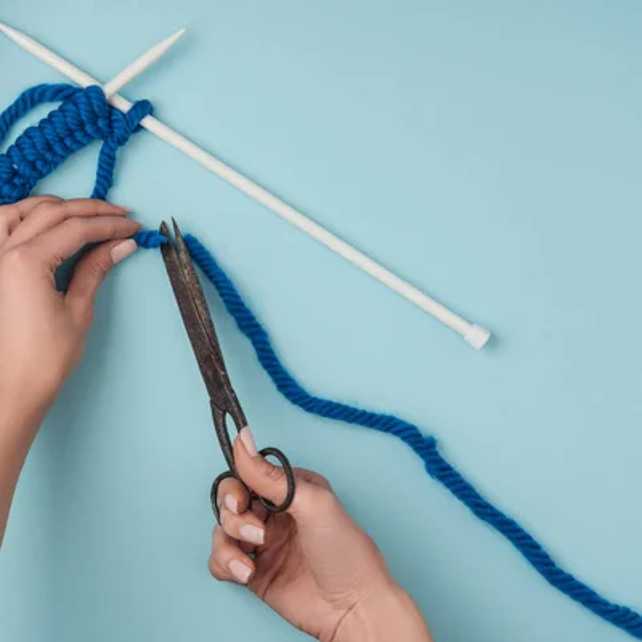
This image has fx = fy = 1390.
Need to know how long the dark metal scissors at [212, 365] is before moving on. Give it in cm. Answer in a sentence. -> The longest visible dimension of the dark metal scissors at [212, 365] is 17.4 cm.
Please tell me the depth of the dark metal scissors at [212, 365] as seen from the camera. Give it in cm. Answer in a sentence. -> The estimated depth of the dark metal scissors at [212, 365] from the camera is 78.4 cm.
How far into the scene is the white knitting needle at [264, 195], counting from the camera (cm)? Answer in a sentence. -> As far as I can tell, the white knitting needle at [264, 195] is 85.2 cm from the camera.
